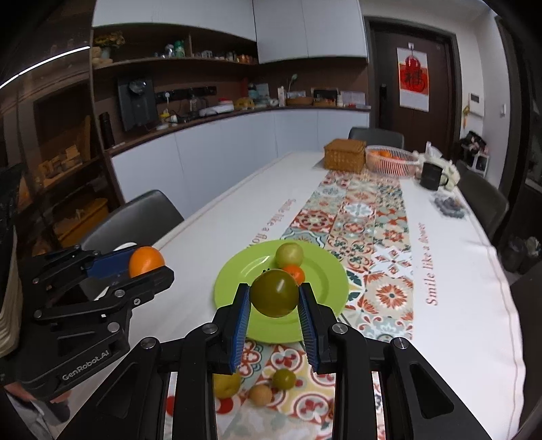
Where in the image do you see a dark green fruit, and how far from the camera (in inches)? If something is missing from the image, reply can't see it.
(274, 293), 4.2 in

Length of the straight line joining the point at (284, 352) and the point at (174, 77)?
72.3 in

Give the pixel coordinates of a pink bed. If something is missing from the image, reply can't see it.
can't see it

how far away is the point at (304, 404) from the camera in this shot
7.4 in

What distance separates the plate at pixel (237, 278) from the camera? If something is missing from the image, reply can't see it.
14.3 in

